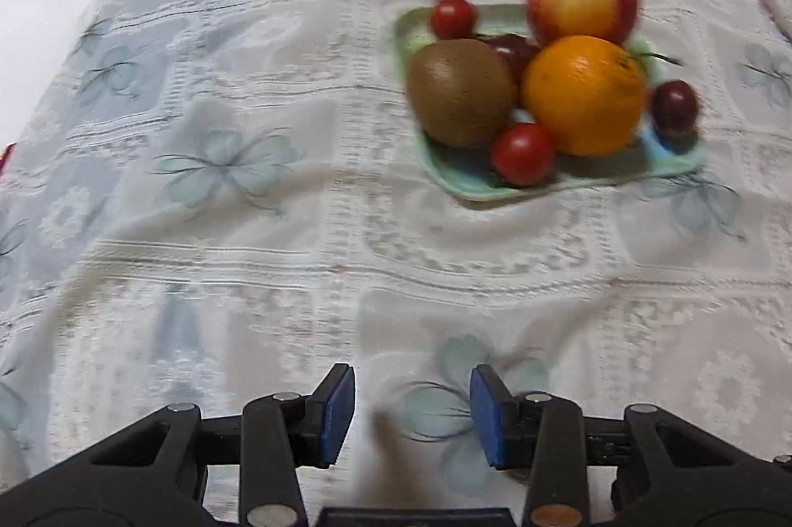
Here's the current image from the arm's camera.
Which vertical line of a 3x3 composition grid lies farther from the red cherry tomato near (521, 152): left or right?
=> left
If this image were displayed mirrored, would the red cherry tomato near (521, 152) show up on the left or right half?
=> left
